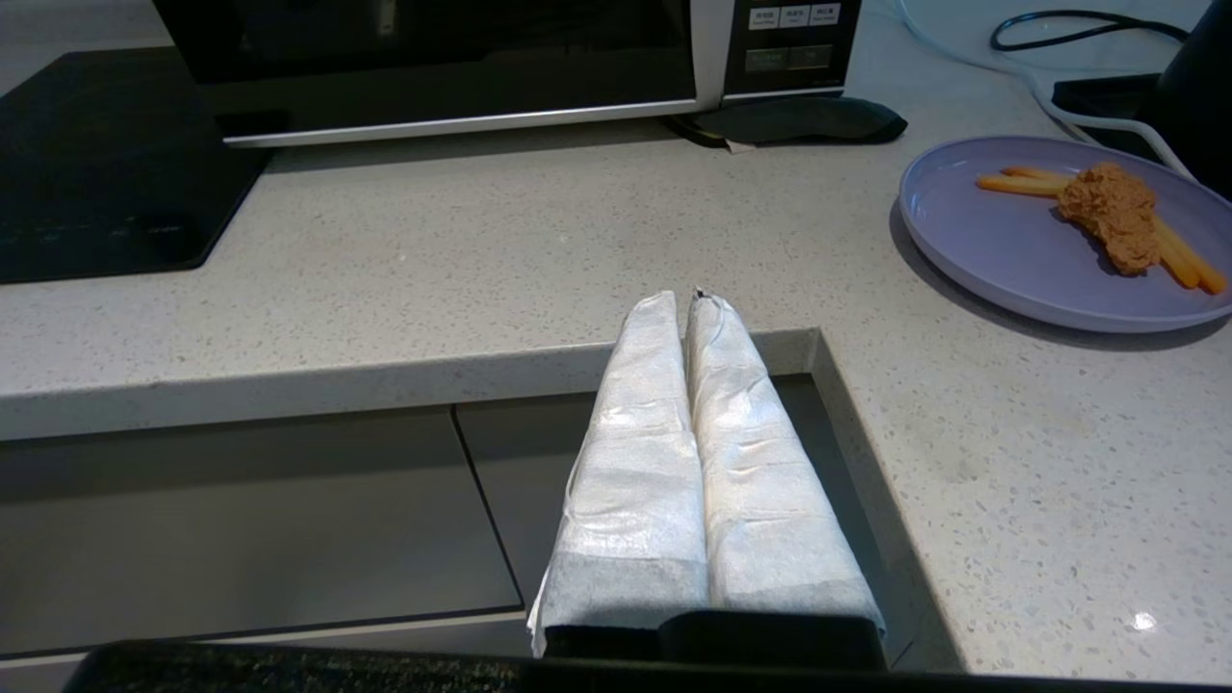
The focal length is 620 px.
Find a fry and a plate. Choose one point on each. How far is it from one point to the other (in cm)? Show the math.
Fry: at (1213, 282), depth: about 35.3 cm
Plate: at (994, 237), depth: about 40.4 cm
Offset in the image plane: about 10.2 cm
Depth offset = 40.4 - 35.3 = 5.1 cm
Distance = sqrt(offset in the image plane^2 + depth offset^2) = sqrt(10.2^2 + 5.1^2) = 11.4 cm
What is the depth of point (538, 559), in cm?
55.6
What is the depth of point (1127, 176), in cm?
39.4
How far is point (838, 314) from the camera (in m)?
0.361
